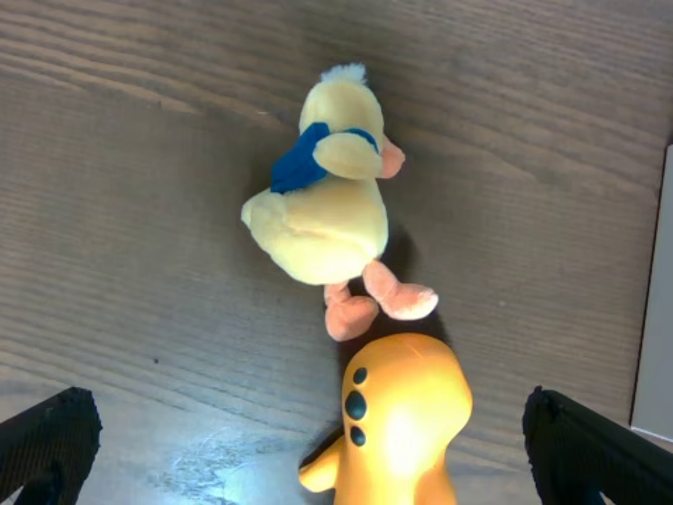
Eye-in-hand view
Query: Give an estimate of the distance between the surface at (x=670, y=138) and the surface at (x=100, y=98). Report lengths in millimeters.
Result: Around 378 millimetres.
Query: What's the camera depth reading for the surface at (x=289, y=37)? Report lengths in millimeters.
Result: The depth is 299 millimetres.
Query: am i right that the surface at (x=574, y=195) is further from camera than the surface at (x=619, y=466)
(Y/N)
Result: Y.
